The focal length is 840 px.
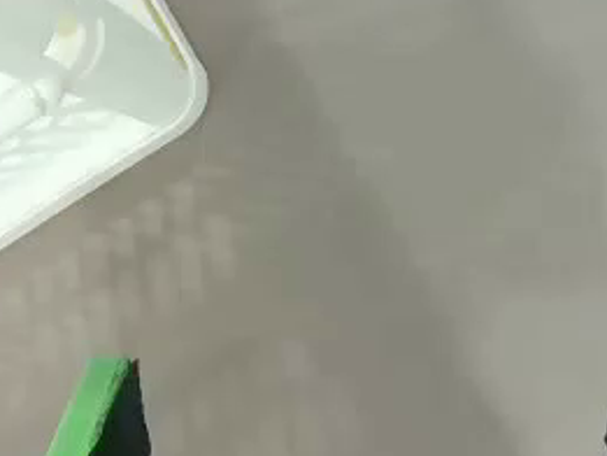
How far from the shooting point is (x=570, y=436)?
239 millimetres

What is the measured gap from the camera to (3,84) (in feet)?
0.541

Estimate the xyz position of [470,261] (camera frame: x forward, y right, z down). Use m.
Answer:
(0.245, 0.049, 0.010)

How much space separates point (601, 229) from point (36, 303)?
0.180m

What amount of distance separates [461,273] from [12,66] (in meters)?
0.143

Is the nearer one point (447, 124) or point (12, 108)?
point (12, 108)

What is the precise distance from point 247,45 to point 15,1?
11.9 cm

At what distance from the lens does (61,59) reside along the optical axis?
0.171 meters

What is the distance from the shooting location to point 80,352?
26.8cm

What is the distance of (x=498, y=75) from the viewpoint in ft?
0.802

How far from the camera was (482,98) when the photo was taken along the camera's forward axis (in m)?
0.245

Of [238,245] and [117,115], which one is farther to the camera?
[238,245]

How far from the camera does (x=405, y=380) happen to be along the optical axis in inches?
9.77

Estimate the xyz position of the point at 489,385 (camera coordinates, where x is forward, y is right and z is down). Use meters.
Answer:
(0.244, 0.055, 0.047)

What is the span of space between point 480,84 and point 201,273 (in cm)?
10.3

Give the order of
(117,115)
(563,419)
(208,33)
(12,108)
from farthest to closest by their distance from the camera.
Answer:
(208,33)
(563,419)
(117,115)
(12,108)

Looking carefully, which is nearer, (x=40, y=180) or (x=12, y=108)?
(x=12, y=108)

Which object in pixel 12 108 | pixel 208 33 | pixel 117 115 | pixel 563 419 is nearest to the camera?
pixel 12 108

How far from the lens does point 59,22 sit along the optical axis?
0.165 m

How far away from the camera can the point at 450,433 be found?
0.245 meters

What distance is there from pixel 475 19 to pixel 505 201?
0.056m

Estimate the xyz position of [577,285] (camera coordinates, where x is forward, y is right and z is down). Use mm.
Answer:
(239, 80, 18)

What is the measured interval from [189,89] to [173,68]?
1.3 cm
